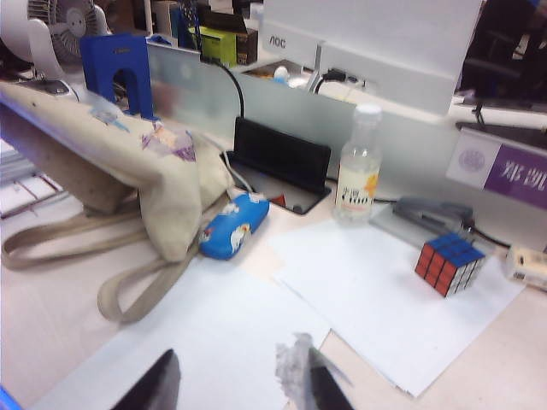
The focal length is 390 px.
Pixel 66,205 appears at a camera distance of 64.7 centimetres.
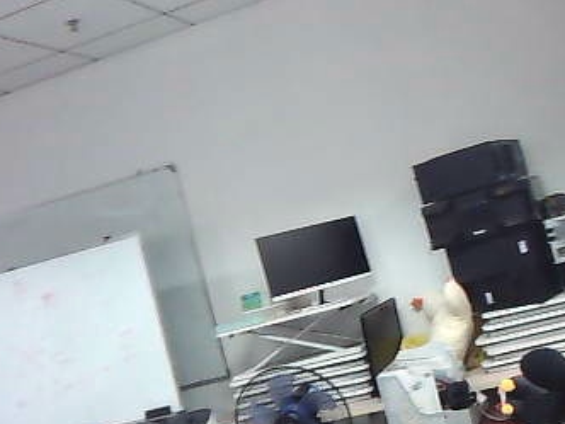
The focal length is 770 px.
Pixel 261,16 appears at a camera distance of 410.6 centimetres.
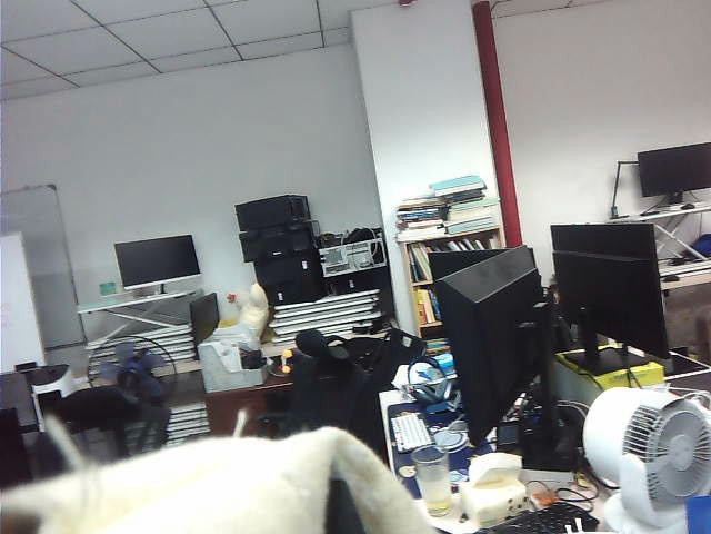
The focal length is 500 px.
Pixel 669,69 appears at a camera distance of 395.2 centimetres.
